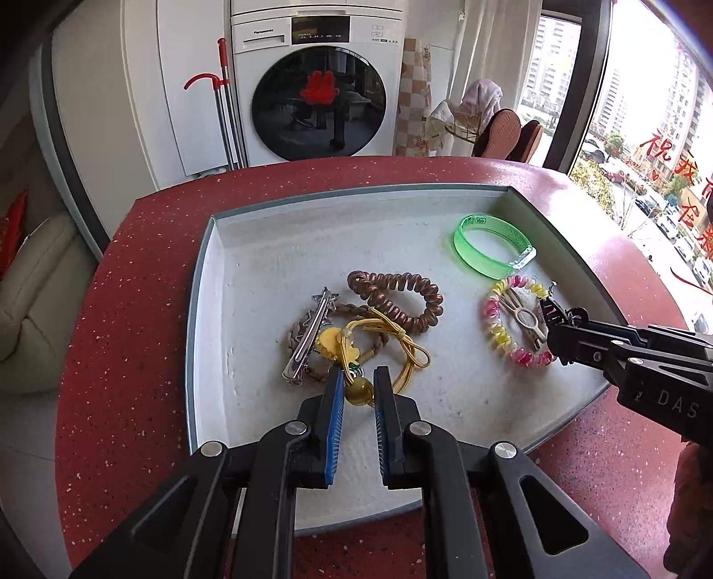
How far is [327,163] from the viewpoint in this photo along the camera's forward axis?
32.4 cm

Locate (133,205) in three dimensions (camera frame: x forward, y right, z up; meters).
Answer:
(0.275, -0.322, 0.141)

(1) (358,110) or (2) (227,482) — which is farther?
(1) (358,110)

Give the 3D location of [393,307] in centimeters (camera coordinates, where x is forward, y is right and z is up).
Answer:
(15.9, 1.9, -0.2)

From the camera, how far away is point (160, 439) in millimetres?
120

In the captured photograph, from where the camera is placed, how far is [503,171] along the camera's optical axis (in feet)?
1.154

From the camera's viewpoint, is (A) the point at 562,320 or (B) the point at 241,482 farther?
(A) the point at 562,320

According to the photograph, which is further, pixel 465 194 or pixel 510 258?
pixel 465 194

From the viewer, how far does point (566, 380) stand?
0.490 feet

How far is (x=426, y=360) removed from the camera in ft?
0.514

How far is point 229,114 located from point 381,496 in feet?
2.924

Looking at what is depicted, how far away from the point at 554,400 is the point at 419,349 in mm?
103

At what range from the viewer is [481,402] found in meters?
0.142

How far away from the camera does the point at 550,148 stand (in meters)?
0.715

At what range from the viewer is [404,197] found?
8.95 inches

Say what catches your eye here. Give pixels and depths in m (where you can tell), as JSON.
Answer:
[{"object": "silver star clip", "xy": [310, 332]}, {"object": "yellow elastic hair tie", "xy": [403, 341]}, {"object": "washing machine", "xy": [312, 89], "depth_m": 0.737}, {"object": "brown spiral tie", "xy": [397, 296]}, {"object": "red-handled mop", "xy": [233, 111]}, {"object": "grey tray", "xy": [268, 258], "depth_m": 0.205}]

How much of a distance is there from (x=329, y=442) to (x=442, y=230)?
0.686 feet

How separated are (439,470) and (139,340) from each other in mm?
213
